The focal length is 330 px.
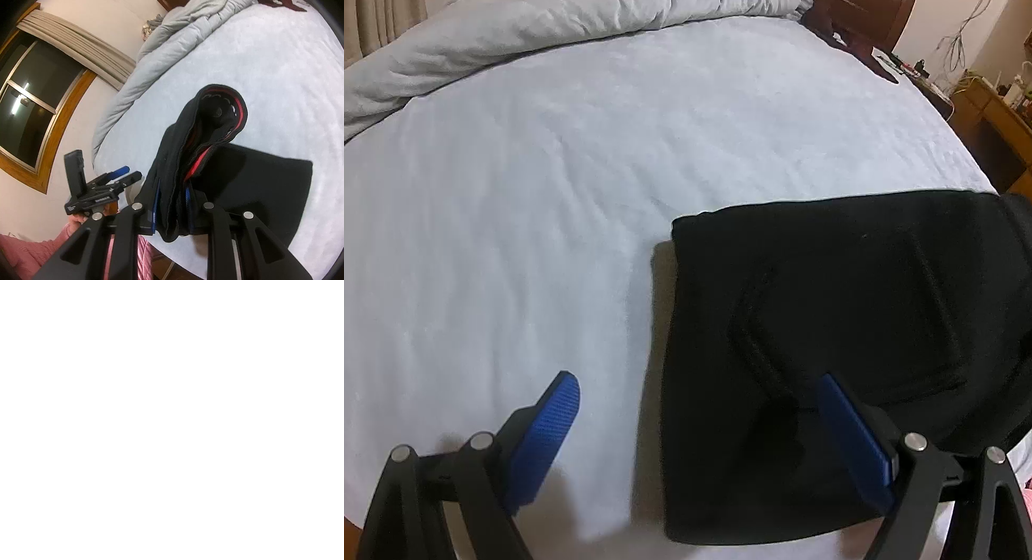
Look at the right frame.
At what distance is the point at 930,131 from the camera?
2.235 ft

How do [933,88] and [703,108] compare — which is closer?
[703,108]

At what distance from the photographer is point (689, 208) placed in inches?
11.72

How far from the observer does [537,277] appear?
0.224 meters

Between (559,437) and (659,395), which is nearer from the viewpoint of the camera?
(559,437)

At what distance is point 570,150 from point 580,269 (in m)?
0.152

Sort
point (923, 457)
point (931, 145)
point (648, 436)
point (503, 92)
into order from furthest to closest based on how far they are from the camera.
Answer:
point (931, 145) → point (503, 92) → point (648, 436) → point (923, 457)

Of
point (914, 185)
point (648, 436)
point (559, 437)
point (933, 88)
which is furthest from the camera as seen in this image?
point (933, 88)

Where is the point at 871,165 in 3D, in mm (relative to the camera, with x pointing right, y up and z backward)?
(294, 189, -447)

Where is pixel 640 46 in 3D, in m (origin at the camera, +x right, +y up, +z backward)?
(-0.096, 0.461, -0.518)

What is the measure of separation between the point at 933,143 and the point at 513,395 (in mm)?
982

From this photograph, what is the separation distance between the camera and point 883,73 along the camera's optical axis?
2.845 feet

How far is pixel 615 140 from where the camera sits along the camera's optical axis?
13.08 inches

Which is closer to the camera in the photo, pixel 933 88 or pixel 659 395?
pixel 659 395

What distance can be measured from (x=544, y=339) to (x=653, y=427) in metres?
0.092

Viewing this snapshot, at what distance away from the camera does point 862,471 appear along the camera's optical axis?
6.8 cm

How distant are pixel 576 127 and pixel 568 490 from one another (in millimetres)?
352

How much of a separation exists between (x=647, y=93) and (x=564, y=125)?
0.141 meters

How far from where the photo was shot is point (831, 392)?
0.317 feet

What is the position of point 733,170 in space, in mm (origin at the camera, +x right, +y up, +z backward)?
(50, 120, -345)

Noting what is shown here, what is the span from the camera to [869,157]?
0.462 meters

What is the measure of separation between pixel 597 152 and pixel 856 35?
4.870ft

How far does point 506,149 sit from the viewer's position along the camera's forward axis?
288 mm
